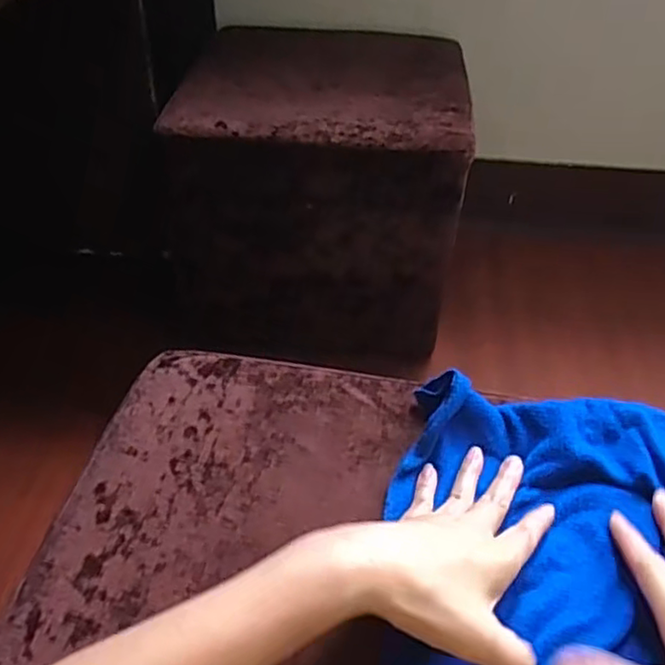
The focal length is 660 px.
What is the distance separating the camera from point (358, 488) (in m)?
0.45

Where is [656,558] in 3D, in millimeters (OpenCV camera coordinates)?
(188, 132, 385)

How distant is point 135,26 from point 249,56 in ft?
0.86

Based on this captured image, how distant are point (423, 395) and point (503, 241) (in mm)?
789

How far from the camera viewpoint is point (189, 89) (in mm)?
894

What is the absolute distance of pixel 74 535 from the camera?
1.364ft

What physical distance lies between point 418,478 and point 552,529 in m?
0.09

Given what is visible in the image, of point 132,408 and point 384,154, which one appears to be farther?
point 384,154

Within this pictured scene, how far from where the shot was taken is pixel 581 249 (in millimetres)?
1300

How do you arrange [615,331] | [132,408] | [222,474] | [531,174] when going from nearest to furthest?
[222,474]
[132,408]
[615,331]
[531,174]

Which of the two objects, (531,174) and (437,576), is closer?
(437,576)

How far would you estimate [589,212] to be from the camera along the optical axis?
1331 millimetres

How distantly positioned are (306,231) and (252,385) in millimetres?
422

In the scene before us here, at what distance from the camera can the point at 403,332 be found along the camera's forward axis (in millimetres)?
978

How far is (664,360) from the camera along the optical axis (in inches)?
41.09

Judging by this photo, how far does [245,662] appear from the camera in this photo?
0.941 feet

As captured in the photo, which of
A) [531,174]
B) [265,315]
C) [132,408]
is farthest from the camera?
[531,174]

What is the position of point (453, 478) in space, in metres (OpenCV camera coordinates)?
(0.082, 0.099, 0.449)

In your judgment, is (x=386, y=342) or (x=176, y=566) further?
(x=386, y=342)

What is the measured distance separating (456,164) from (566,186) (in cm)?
59.4

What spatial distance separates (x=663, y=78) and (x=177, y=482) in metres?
1.33

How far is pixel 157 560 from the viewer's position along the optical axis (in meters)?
0.40

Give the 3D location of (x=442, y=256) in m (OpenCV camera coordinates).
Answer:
(0.152, -0.106, 0.916)
